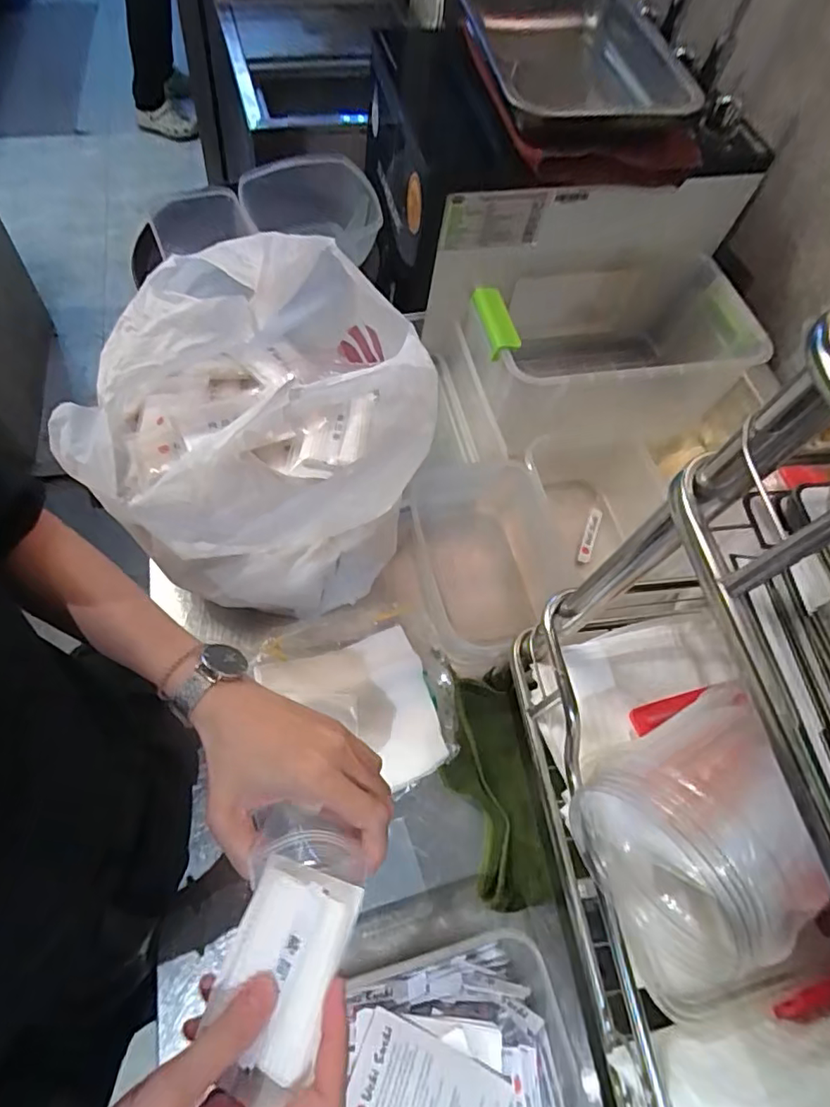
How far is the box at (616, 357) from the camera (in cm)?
70.4
